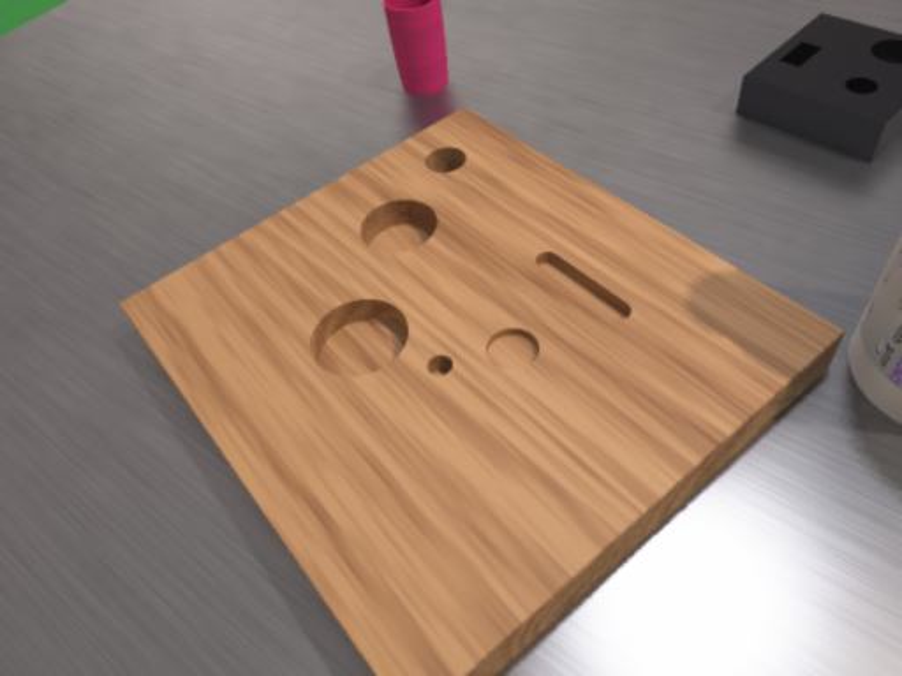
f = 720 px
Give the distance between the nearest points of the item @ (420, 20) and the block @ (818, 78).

16.2 centimetres.

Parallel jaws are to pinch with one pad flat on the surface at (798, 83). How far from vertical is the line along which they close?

2°.

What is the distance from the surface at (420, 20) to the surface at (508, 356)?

21.6 centimetres.

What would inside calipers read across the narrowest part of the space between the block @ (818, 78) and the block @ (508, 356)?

10.9 centimetres.

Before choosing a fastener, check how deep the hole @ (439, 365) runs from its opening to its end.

0.8 centimetres.

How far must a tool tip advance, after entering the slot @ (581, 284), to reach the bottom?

0.6 centimetres.

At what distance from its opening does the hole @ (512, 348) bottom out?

0.4 centimetres.

